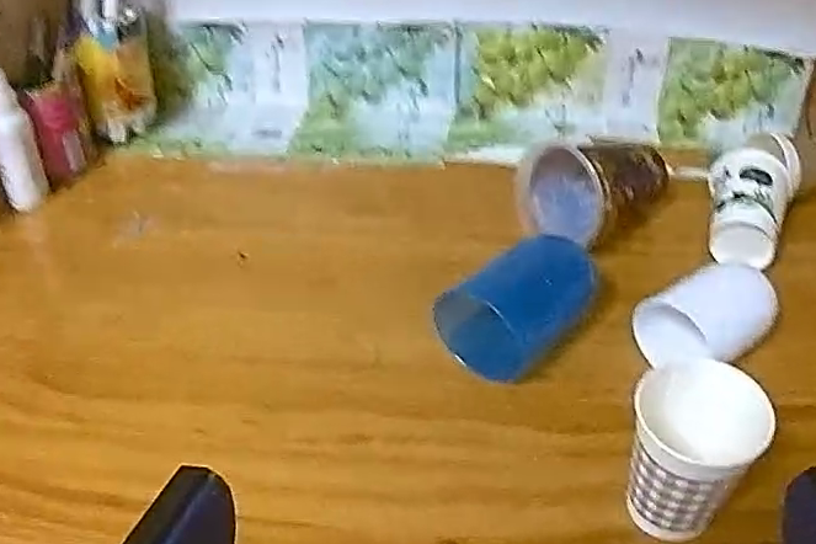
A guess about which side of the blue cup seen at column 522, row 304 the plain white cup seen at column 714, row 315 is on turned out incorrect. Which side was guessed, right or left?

left

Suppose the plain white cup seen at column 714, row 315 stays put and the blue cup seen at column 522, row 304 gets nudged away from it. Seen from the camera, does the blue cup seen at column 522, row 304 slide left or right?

left

